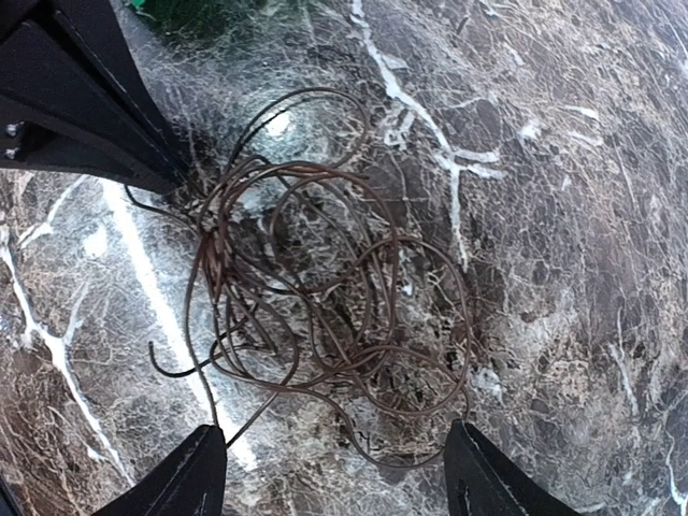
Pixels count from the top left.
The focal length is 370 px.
**When you look at this photo, can you tell me which of the two, the spot at pixel (101, 55) or the spot at pixel (161, 71), is positioned farther away from the camera that took it?**
It's the spot at pixel (161, 71).

**in the picture how much farther away the spot at pixel (110, 423) is than the spot at pixel (469, 478)
No need to be exact.**
Depth difference is 73 mm.

**Check whether the distance from the camera to the spot at pixel (458, 314) is below 70 mm.**
no

**Estimate how far from the lens the spot at pixel (611, 445) is. No need to be exact.**
137 mm or so.

